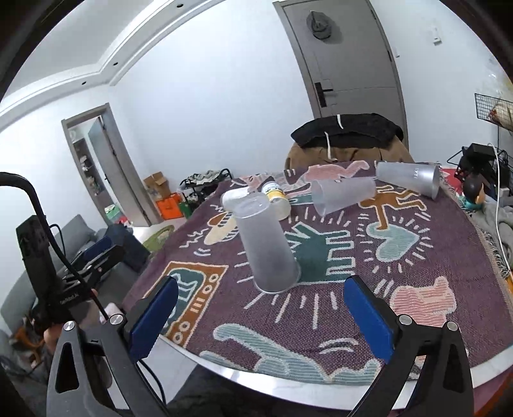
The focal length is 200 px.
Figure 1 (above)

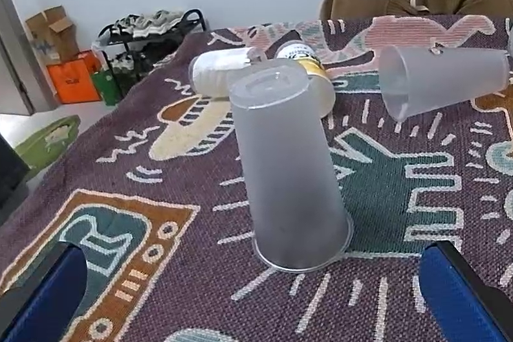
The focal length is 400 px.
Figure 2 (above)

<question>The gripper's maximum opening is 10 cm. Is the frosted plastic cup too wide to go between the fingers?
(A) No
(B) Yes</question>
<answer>(A) No</answer>
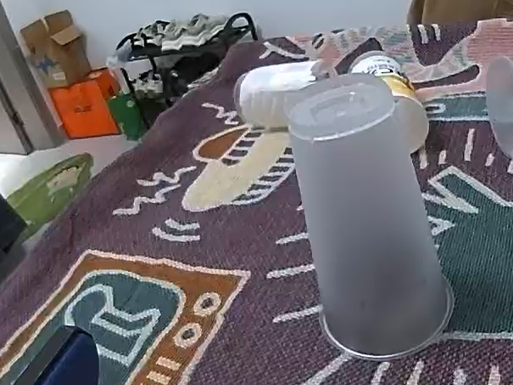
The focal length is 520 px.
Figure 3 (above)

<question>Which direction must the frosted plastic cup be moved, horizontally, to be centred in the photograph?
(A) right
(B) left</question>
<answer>(B) left</answer>
